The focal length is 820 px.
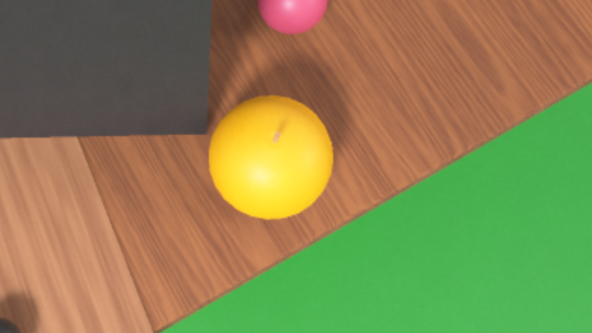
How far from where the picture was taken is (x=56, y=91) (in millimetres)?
383

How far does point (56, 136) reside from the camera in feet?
1.48

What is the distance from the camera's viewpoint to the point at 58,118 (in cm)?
42.1

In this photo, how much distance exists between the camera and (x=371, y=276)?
4.166 ft

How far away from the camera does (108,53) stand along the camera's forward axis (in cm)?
34.5

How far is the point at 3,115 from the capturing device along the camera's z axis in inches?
16.20

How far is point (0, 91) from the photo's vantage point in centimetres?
37.8
